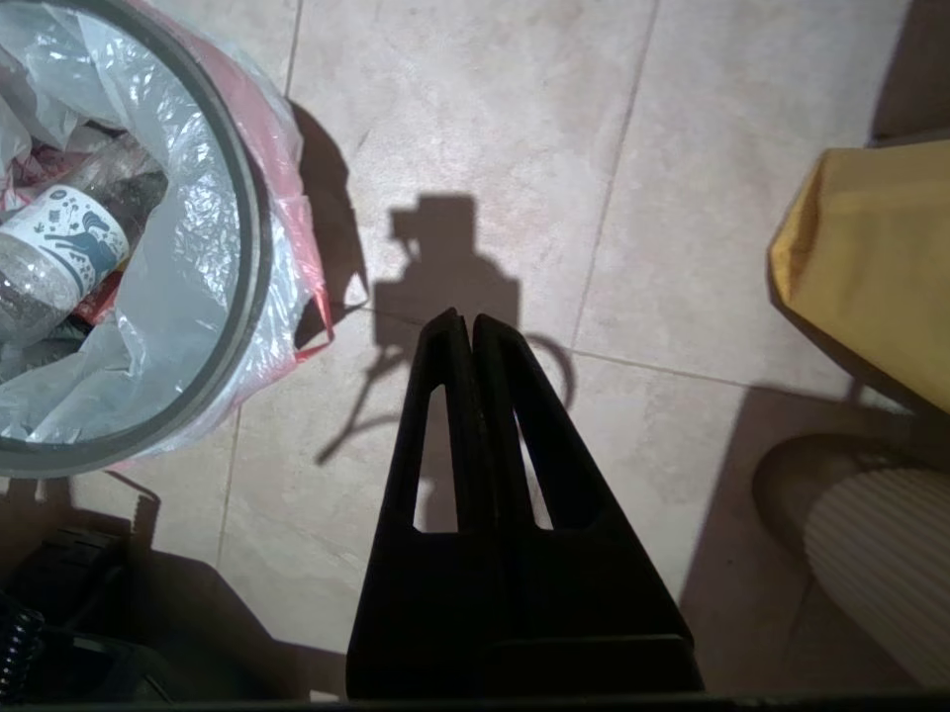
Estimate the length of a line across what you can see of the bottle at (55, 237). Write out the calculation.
Physical size: about 6.2 cm
Endpoints: (30, 204), (93, 288)
Size in the image = sqrt((93 - 30)^2 + (288 - 204)^2) = 105 px
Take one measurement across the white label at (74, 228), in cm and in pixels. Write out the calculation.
Physical size: about 4.6 cm
Endpoints: (49, 256), (98, 203)
Size in the image = sqrt((98 - 49)^2 + (256 - 203)^2) = 72 px
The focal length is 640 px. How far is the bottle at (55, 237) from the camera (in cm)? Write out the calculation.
Depth = focal length * physical size / size in the image = 640 * 6.2 / 105 = 37.8 cm
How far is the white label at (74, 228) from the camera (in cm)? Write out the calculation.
Depth = focal length * physical size / size in the image = 640 * 4.6 / 72 = 40.9 cm
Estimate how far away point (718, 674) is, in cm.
68.5
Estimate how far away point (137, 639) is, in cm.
68.7
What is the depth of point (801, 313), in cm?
55.0
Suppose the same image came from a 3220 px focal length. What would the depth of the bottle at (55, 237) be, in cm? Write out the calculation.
Depth = focal length * physical size / size in the image = 3220 * 6.2 / 105 = 190.1 cm
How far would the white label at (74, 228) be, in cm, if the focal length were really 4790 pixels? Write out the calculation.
Depth = focal length * physical size / size in the image = 4790 * 4.6 / 72 = 306.0 cm
